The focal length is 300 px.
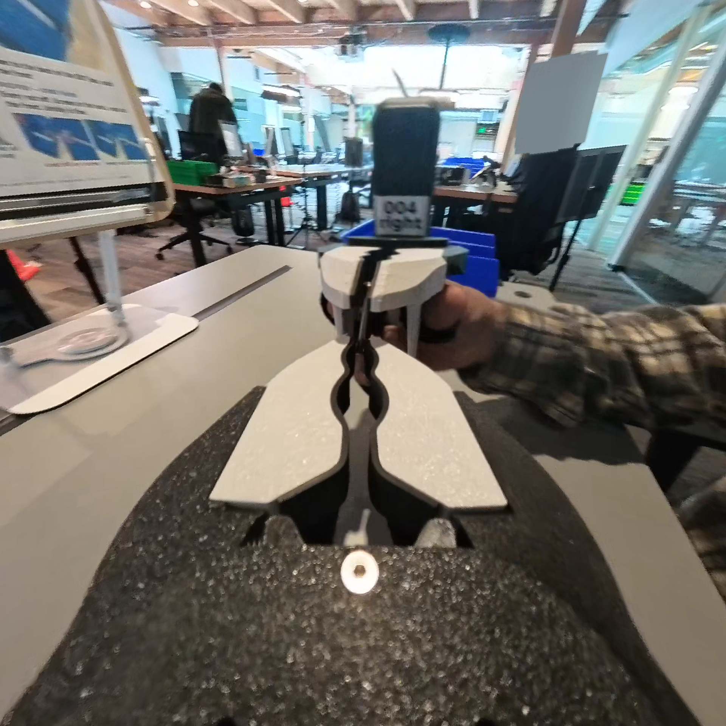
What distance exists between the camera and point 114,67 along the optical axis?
34.9 cm

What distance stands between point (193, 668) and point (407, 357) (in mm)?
92

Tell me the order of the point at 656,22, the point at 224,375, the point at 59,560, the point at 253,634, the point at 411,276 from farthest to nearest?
1. the point at 656,22
2. the point at 224,375
3. the point at 59,560
4. the point at 411,276
5. the point at 253,634

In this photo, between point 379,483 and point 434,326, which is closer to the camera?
point 379,483

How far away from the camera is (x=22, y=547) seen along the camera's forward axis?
205mm

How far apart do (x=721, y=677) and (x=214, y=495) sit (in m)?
0.298

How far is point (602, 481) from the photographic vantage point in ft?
0.908

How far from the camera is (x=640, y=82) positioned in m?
3.950

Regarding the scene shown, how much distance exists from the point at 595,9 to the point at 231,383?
6.347m

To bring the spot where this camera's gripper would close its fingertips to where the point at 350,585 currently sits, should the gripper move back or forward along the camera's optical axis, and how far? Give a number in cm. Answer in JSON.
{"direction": "back", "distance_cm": 9.4}

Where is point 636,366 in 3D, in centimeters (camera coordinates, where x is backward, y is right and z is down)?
(-27.2, 24.4, 0.4)

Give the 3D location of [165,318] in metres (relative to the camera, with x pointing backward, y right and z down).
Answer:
(-0.468, -0.304, -0.068)

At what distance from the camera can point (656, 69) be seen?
3727 millimetres

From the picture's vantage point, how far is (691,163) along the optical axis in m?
2.813

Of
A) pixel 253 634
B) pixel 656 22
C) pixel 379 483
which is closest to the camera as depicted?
pixel 253 634

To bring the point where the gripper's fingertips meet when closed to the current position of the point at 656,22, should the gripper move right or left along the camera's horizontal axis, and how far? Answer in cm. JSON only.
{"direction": "right", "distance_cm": 357.9}

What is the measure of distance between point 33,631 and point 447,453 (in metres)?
0.262

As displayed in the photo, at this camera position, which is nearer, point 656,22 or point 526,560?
point 526,560

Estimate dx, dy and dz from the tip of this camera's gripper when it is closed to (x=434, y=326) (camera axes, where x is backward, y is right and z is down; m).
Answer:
(-0.072, 0.052, -0.016)

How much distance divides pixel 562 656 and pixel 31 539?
0.317 metres

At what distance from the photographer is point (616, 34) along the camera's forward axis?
4676mm

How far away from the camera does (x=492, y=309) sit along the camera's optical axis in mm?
243

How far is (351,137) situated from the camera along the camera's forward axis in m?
3.617

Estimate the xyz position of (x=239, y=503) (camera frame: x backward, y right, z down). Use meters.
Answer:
(-0.063, -0.026, 0.029)

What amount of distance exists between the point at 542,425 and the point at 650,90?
19.299 ft

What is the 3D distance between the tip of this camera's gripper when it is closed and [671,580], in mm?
278

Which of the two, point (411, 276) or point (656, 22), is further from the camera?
point (656, 22)
